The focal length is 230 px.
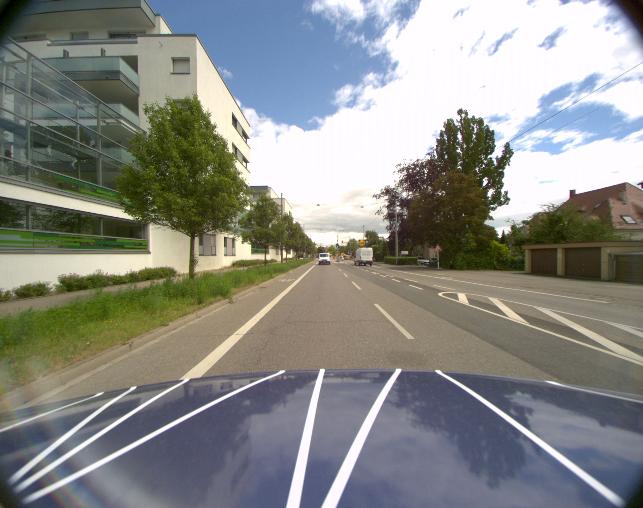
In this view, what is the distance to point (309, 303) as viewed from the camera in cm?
800

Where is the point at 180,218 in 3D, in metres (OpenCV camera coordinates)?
(-4.72, -1.26, 7.47)

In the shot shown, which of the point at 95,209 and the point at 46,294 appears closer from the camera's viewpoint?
the point at 46,294

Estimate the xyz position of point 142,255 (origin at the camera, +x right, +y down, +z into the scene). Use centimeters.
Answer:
(-1199, -9, 1499)

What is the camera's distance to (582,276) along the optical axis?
53.4 feet

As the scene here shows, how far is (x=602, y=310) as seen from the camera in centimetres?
776

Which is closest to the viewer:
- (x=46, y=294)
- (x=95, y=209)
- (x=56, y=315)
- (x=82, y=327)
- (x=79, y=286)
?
(x=82, y=327)

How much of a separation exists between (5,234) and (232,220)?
8.63 metres

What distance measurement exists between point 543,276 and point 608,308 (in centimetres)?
1389

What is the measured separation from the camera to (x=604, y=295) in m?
10.4

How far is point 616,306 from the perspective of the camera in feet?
27.4

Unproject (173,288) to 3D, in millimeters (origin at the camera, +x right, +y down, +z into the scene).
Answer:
(-5030, 1068, 7596)

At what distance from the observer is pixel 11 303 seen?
7.85 metres

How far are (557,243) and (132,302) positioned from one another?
34863 mm

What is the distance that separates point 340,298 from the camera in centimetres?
918

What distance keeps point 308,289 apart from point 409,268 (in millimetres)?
25981

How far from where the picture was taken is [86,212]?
11579 mm

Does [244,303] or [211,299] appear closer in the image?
[211,299]

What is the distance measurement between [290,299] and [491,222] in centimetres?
2598

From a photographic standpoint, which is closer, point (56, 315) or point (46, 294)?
point (56, 315)

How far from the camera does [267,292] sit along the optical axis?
427 inches

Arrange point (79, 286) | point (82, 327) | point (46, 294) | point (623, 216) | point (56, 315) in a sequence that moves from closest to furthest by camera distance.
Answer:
point (82, 327), point (56, 315), point (46, 294), point (79, 286), point (623, 216)

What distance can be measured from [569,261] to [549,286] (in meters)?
6.01
